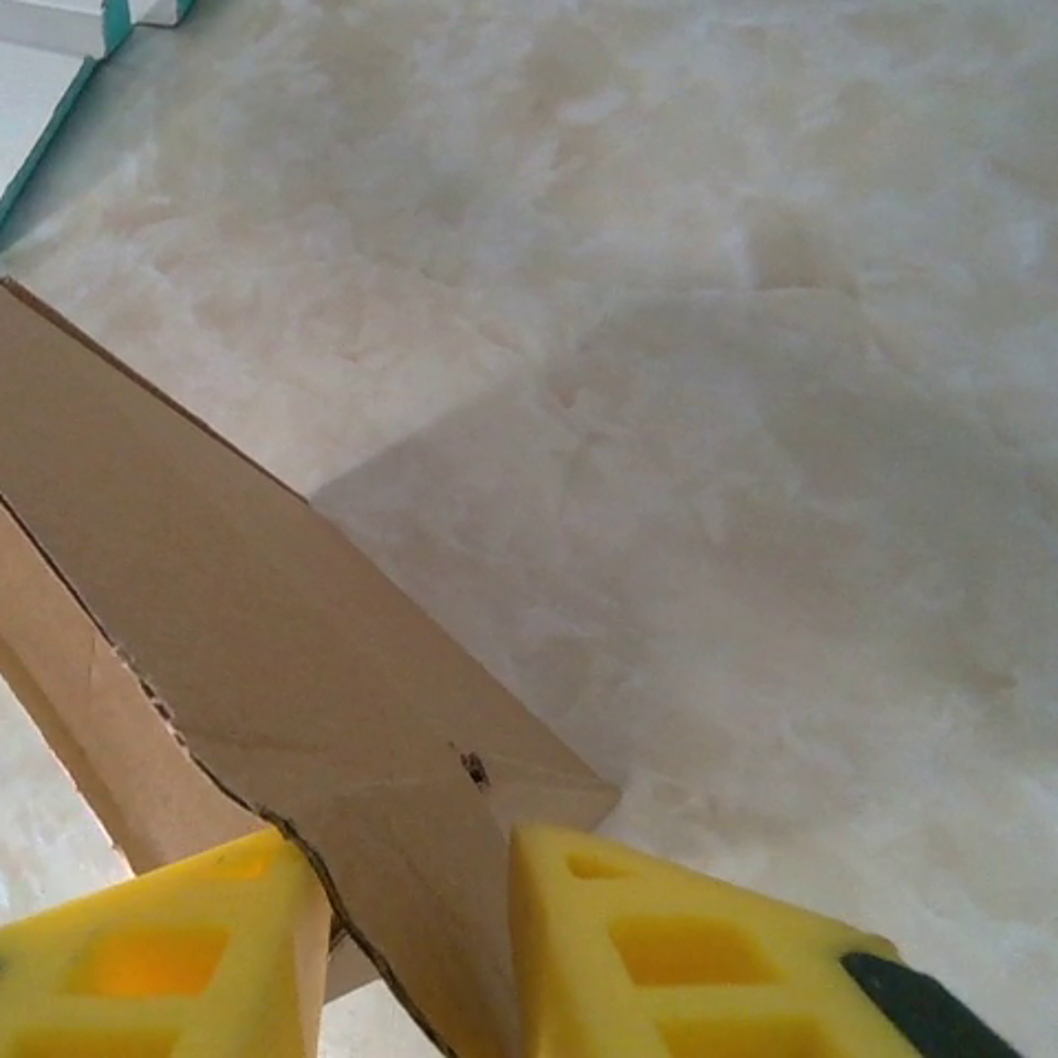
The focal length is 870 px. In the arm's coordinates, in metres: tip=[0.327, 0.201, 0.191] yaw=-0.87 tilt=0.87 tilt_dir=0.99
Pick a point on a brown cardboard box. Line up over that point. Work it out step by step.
Brown cardboard box: pixel (225, 673)
Going straight down, the gripper lands at: (420, 865)
Gap right in the picture: about -0.019 m
Gap up in the picture: about 0.020 m
Picture right, in the arm's axes = (cos(yaw), sin(yaw)) = (cos(-0.87), sin(-0.87)) = (0.645, -0.764)
Picture up, in the arm's axes = (-sin(yaw), cos(yaw)) = (0.764, 0.645)
Move = gap right * picture right + gap up * picture up = -0.019 * (0.645, -0.764) + 0.020 * (0.764, 0.645) = (0.003, 0.027) m
Goal = tip + move = (0.327, 0.201) + (0.003, 0.027) = (0.330, 0.228) m
Length of the move = sqrt(0.003^2 + 0.027^2) = 0.027 m
Lined up already (within 0.02 m)? 0.027 >= 0.02, so no
